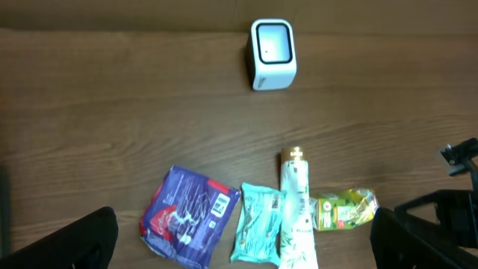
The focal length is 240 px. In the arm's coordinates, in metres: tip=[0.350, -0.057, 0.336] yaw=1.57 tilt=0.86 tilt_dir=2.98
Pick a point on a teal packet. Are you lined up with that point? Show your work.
Teal packet: at (263, 199)
Spot straight below the gripper: (201, 230)
Error right in the image ≈ 0.106 m
Error up in the image ≈ 0.053 m
Image right, in the arm's axes = (cos(yaw), sin(yaw)) = (cos(1.57), sin(1.57)) = (0.001, 1.000)
Image up, in the arm's axes = (-sin(yaw), cos(yaw)) = (-1.000, 0.001)
Move = error right × image right + error up × image up = 0.106 × (0.001, 1.000) + 0.053 × (-1.000, 0.001) = (-0.053, 0.106) m
New position = tip + move = (0.350, -0.057) + (-0.053, 0.106) = (0.297, 0.049) m
Distance to move = √((-0.053)² + 0.106²) = 0.119 m
Lined up (within 0.02 m)? 0.119 ≥ 0.02, so no
